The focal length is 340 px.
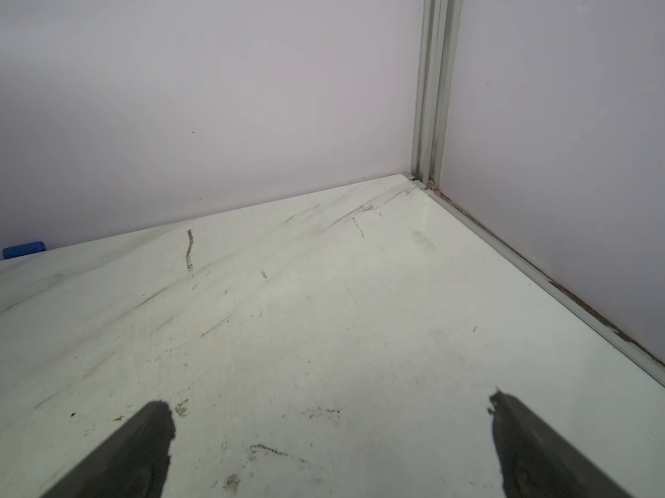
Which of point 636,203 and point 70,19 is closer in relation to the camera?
point 636,203

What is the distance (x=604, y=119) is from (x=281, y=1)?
12.50 inches

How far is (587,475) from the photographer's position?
6.7 centimetres

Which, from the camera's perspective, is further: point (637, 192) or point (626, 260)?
point (626, 260)

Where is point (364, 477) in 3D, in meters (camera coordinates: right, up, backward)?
(0.016, -0.111, -0.184)

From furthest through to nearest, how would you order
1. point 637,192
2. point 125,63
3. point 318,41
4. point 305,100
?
point 305,100 > point 318,41 > point 125,63 > point 637,192

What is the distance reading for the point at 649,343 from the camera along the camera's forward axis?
0.285 meters

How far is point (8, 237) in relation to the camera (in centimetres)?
36.2

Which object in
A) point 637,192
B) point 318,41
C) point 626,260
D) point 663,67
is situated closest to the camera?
point 663,67

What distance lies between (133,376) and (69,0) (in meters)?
0.308

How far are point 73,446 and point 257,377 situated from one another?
0.108 meters

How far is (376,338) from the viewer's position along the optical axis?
0.252 m

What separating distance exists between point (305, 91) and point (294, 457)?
0.349 m

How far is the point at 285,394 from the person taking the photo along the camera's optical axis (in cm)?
22.1

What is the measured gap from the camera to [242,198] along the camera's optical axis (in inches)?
17.05

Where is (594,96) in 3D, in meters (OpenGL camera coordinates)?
(0.215, 0.118, -0.271)

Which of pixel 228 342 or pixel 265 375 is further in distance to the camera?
pixel 228 342

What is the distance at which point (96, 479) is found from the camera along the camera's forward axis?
2.74 inches

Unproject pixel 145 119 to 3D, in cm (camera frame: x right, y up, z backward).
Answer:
(-20.2, 13.1, -34.9)

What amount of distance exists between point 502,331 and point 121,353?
0.915 feet

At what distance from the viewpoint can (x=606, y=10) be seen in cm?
24.7

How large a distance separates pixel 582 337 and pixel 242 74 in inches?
15.10

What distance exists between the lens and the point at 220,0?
31.6cm
